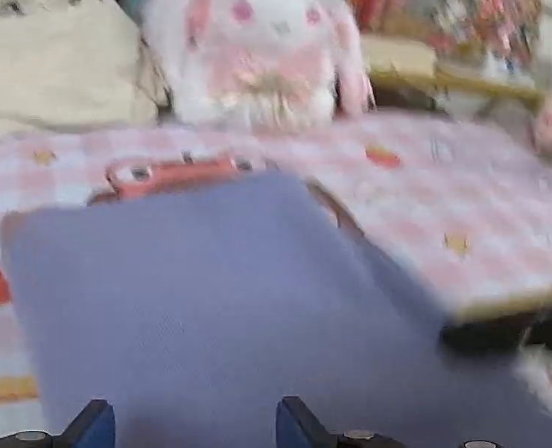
the spot at column 18, row 231 depth from viewpoint (cm): 25.6
the spot at column 540, row 171 depth from viewpoint (cm): 59.3
the spot at column 35, row 99 depth from viewpoint (cm): 44.2
the spot at column 427, row 138 depth from viewpoint (cm): 58.8
the spot at column 7, row 318 depth from viewpoint (cm): 26.6
the spot at column 124, row 318 depth from viewpoint (cm): 21.1
